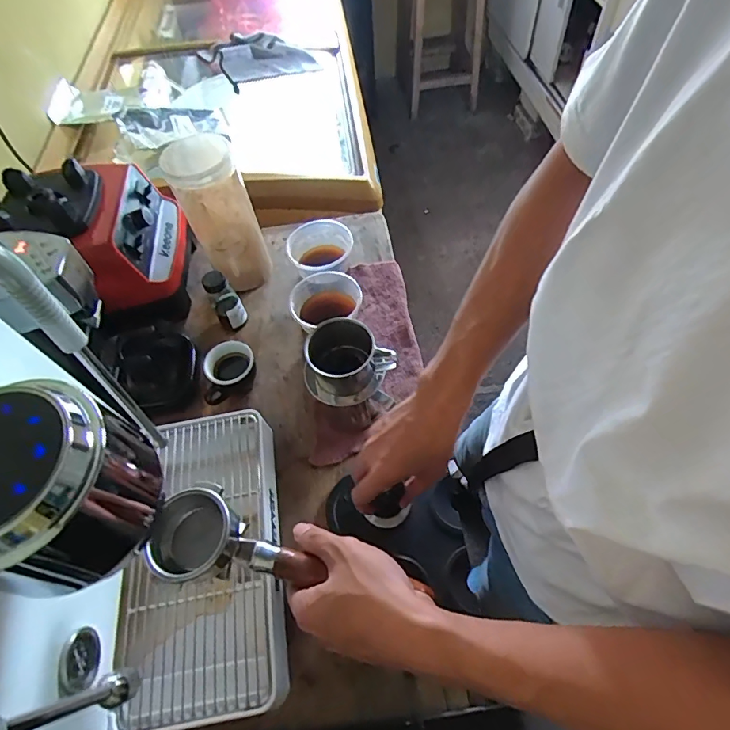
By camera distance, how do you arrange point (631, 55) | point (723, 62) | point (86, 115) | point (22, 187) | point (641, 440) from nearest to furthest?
1. point (723, 62)
2. point (641, 440)
3. point (631, 55)
4. point (22, 187)
5. point (86, 115)

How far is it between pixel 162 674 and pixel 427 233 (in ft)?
5.710

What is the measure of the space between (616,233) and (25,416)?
1.132 ft

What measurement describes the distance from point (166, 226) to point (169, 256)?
0.174 feet

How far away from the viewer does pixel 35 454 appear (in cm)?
23.9

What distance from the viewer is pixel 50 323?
1.006 ft

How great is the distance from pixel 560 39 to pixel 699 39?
82.74 inches

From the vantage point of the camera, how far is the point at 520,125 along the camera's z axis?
7.190 feet

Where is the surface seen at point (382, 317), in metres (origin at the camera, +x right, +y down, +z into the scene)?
(0.025, -0.070, 0.669)

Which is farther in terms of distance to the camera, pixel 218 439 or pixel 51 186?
pixel 51 186

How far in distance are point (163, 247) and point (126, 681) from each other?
528 mm

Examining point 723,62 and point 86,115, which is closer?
point 723,62

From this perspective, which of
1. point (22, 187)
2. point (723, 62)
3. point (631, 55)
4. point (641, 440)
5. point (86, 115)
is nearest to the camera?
point (723, 62)

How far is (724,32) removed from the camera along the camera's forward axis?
204 millimetres

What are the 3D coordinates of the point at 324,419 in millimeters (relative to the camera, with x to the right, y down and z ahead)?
(-53, 71, 604)

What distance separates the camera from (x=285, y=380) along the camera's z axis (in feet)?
2.075

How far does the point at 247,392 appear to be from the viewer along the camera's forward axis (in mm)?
622

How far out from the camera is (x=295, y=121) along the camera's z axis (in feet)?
4.223

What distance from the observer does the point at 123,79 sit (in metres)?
1.125

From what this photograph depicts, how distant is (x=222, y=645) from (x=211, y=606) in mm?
39

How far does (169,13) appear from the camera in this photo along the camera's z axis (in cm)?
135.4

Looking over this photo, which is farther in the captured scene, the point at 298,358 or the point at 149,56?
the point at 149,56

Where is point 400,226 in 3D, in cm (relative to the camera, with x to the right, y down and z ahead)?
(14.5, -57.2, 189.6)
